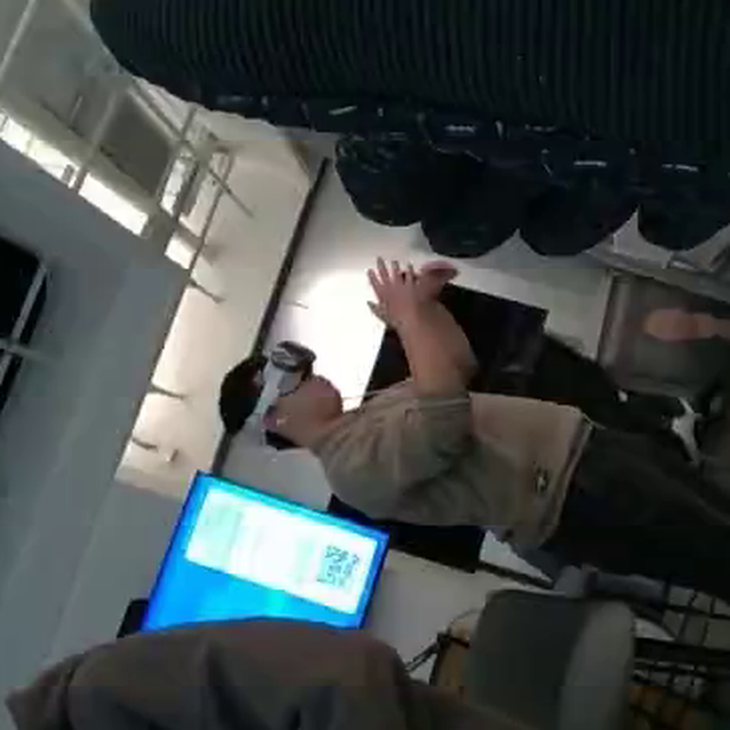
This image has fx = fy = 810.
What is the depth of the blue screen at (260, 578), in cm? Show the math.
Real span ≈ 77.2 cm
Endpoints: (168, 548), (364, 613)
Span in pixels = √((364 − 168)² + (613 − 548)²) = 206 px
Distance from the camera = focal length × real span / span in pixels = 810 × 77.2 / 206 = 303.6 cm
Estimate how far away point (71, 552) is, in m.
3.303
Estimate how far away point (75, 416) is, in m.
3.362
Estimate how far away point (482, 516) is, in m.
1.604
